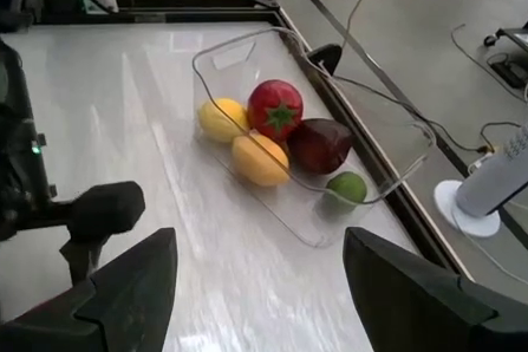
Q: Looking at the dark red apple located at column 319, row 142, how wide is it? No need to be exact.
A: Roughly 7 cm
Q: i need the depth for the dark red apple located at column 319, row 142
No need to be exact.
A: Roughly 46 cm
